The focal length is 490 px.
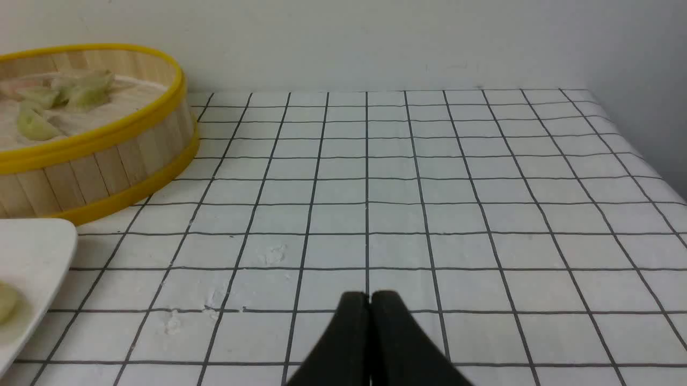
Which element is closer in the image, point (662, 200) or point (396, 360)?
point (396, 360)

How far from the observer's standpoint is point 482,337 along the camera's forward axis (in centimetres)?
29.5

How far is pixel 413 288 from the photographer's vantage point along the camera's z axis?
12.95 inches

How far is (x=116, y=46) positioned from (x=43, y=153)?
219 mm

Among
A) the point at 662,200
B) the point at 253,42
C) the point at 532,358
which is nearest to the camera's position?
the point at 532,358

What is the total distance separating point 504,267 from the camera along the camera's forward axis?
34.4 centimetres

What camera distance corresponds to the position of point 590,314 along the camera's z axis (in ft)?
1.009

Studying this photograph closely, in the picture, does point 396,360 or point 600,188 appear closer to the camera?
point 396,360

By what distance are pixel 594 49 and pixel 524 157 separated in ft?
0.681

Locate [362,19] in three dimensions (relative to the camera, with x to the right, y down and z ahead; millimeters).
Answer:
(10, -207, 555)

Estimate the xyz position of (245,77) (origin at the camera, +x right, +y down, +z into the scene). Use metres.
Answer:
(-0.134, -0.154, 0.602)

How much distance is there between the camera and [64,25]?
562 mm

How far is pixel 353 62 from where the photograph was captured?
0.587 metres

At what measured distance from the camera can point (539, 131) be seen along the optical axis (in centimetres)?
51.4

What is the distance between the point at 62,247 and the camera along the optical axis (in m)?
0.343

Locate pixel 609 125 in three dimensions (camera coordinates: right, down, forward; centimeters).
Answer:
(27.2, -8.1, 52.0)

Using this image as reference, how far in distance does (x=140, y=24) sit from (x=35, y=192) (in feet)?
0.908

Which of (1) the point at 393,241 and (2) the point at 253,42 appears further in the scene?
(2) the point at 253,42

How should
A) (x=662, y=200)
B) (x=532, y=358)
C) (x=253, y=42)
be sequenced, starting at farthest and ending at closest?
(x=253, y=42) > (x=662, y=200) > (x=532, y=358)

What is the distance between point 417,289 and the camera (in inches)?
12.94

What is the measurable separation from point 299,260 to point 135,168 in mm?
166

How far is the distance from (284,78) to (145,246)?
304mm

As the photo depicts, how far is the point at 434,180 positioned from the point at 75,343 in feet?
0.983
